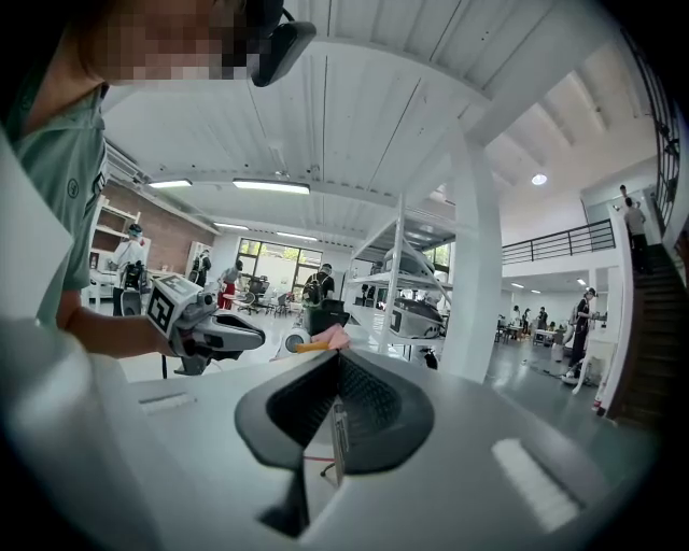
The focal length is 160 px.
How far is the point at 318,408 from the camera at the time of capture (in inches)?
3.08

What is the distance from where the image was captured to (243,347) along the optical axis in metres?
0.19

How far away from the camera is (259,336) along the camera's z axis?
0.20 m

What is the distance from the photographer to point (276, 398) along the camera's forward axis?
0.06 m
